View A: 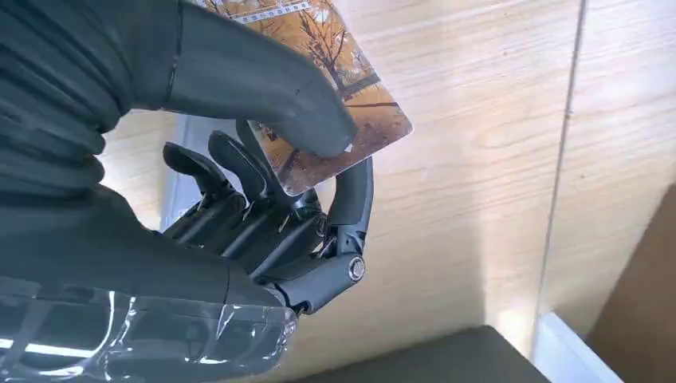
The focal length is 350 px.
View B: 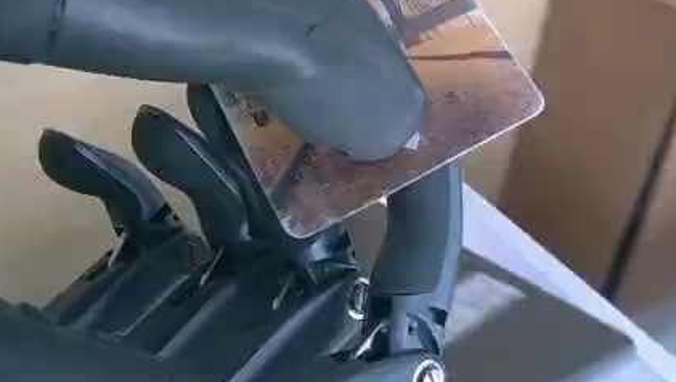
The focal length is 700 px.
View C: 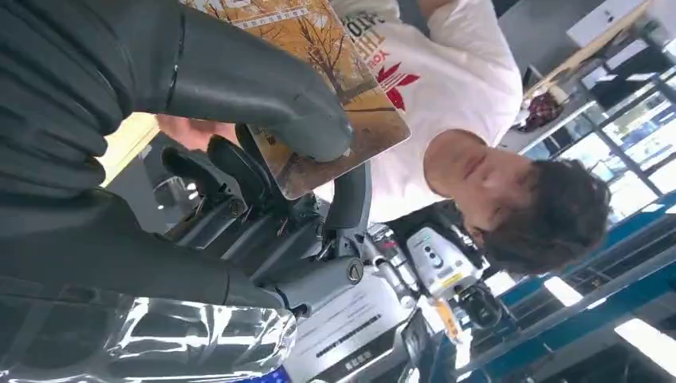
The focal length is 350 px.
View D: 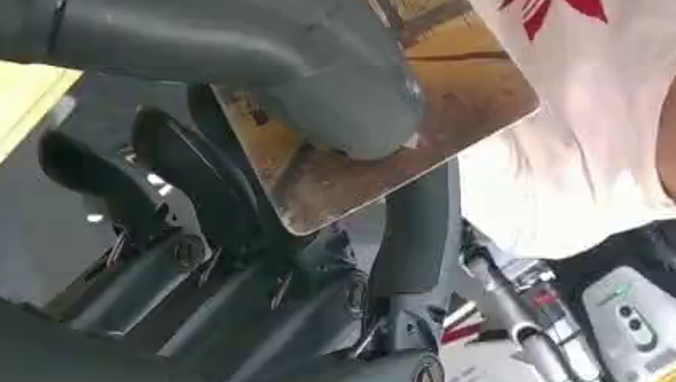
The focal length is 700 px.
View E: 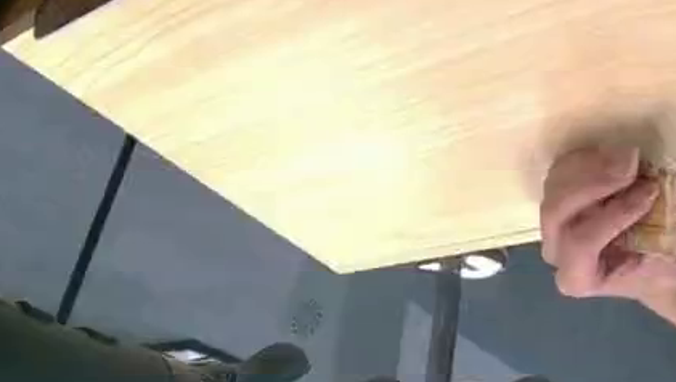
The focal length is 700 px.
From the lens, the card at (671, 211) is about 15.2 in away.
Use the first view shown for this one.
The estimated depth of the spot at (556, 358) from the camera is 13.9 in.
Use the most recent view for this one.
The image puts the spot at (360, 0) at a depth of 13.3 in.
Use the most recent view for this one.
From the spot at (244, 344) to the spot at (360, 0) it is 120.9 in.
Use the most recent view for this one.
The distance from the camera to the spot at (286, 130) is 17.6 in.
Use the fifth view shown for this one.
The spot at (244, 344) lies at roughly 128.7 in from the camera.
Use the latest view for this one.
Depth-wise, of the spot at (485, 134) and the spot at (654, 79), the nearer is the spot at (654, 79).
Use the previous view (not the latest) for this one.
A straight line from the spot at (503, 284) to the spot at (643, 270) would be 15.9 in long.
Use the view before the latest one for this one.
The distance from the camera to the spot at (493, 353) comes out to 274.5 in.
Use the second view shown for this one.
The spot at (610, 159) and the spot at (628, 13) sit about 3.8 in from each other.
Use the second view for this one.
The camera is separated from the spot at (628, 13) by 16.8 in.
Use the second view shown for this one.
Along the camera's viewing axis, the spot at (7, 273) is 16.1 in out.
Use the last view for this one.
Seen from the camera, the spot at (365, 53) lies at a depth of 14.6 in.
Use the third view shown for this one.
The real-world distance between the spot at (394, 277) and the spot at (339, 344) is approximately 231.9 in.
